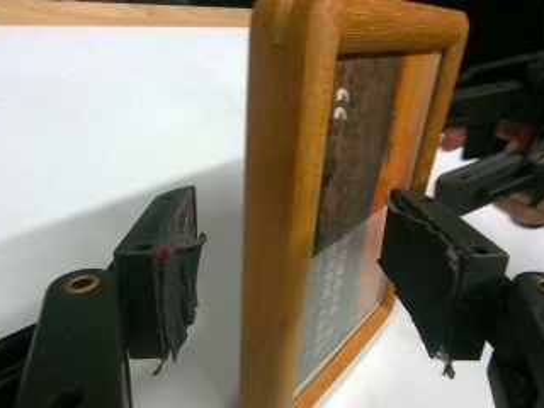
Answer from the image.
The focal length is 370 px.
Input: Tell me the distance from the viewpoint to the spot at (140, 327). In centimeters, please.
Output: ~7.5 centimeters.
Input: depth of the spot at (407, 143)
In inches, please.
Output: ~6.0 inches.
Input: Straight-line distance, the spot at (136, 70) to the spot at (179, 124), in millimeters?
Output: ~75 millimeters.
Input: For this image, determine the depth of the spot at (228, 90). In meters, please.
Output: ~0.356 meters.
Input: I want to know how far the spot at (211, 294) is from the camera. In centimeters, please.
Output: ~20.4 centimeters.
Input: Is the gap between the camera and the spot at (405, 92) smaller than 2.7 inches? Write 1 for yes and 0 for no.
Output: 0
